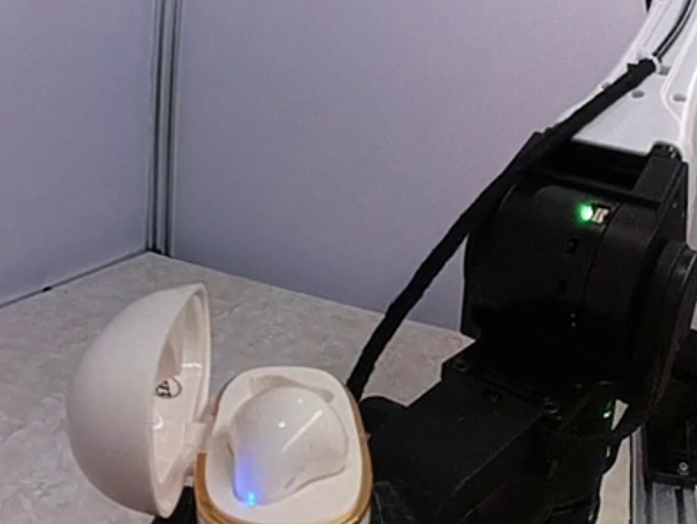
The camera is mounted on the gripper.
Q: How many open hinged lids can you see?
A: There is one open hinged lid.
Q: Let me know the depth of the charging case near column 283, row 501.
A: 6.8 centimetres.
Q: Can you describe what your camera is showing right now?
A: A white case with its rounded lid open sits in front of a black and white robot arm, with a pale speckled surface and plain light walls behind.
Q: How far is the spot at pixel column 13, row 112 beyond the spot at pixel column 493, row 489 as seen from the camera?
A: 48.5 centimetres.
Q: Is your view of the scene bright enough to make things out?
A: Yes, it's adequately lit.
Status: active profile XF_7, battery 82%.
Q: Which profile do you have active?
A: The active profile is XF_7.
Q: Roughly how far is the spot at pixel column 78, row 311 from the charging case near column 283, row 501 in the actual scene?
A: 71.4 centimetres.
